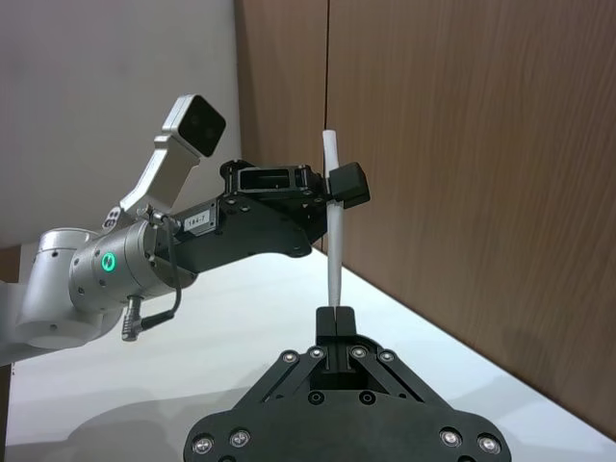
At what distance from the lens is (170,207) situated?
31.9cm

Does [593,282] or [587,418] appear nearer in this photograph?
[593,282]

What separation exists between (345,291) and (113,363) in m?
0.350

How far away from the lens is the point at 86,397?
42.2cm

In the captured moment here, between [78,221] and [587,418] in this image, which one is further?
[78,221]

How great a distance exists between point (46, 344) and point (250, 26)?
0.753 m

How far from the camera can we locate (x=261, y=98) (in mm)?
848

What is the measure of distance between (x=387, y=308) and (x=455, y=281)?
0.121m

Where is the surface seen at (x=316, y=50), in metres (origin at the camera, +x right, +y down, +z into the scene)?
(0.011, -0.310, 0.647)

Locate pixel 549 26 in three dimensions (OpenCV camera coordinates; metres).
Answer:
(0.221, -0.189, 0.346)

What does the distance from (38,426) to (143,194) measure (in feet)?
0.959

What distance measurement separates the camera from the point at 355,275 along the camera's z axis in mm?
676

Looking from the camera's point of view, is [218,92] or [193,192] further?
[193,192]

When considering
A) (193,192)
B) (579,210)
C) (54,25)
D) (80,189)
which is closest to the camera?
(579,210)

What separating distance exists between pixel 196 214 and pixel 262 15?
677 mm

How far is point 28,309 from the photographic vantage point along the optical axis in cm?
27.4

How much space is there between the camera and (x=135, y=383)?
0.442 metres

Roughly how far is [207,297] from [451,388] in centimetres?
37.8

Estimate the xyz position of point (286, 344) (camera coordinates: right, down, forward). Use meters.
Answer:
(-0.031, 0.151, 0.504)

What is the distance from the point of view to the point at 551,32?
0.345m

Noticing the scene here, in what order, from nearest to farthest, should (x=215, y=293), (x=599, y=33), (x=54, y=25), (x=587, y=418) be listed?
(x=599, y=33) → (x=587, y=418) → (x=215, y=293) → (x=54, y=25)

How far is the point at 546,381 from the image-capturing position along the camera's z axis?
426 mm

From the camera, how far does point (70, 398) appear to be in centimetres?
42.3
